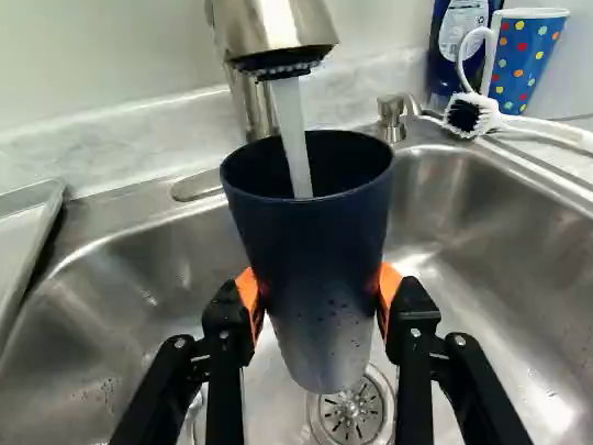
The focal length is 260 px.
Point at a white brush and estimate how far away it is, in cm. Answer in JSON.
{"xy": [472, 115], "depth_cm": 35.7}
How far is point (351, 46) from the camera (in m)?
0.410
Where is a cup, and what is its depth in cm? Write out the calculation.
Location: (521, 36)
Opposite edges: (472, 30), (545, 65)
Span in the image = √((545 − 472)² + (65 − 30)²) = 81 px
True span ≈ 10.8 cm
Distance from the camera = focal length × true span / span in the image = 260 × 10.8 / 81 = 34.7 cm
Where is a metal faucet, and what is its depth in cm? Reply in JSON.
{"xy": [267, 14], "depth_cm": 9.6}
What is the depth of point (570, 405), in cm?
28.8
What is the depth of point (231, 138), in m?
0.403
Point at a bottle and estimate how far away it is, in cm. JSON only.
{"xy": [467, 1], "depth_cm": 35.9}
